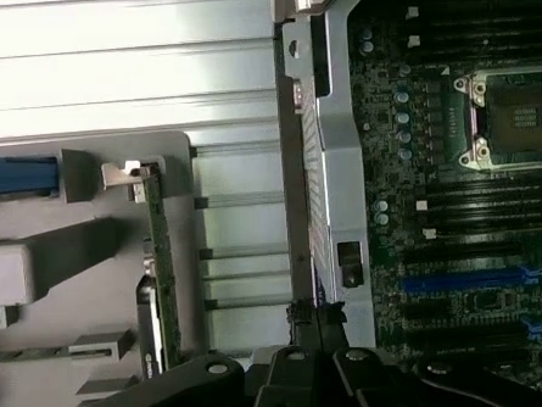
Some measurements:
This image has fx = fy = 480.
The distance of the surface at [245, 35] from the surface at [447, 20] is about 151 mm.
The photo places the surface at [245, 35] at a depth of 361 mm.
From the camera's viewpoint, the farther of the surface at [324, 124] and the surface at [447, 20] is the surface at [447, 20].
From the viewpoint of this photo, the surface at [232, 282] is 379 mm away.
